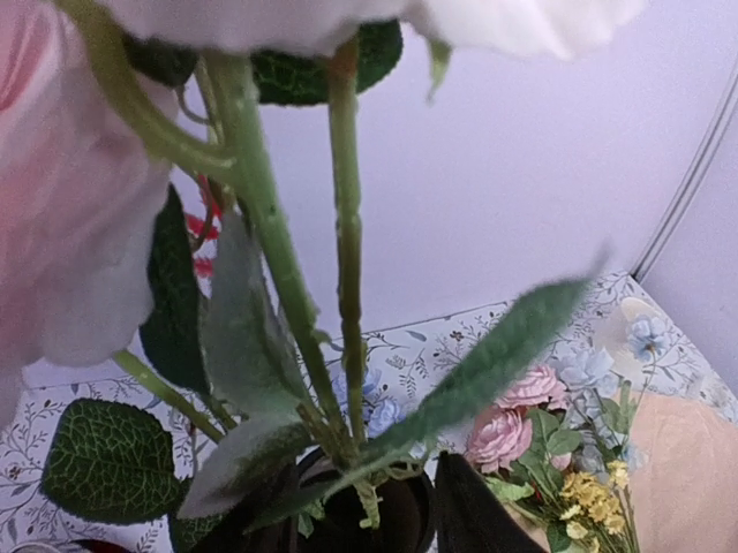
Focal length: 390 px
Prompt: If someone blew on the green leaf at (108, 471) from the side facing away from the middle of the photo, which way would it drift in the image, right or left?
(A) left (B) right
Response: B

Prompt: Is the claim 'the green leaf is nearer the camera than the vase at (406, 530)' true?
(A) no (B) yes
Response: B

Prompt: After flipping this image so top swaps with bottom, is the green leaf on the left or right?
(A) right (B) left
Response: B

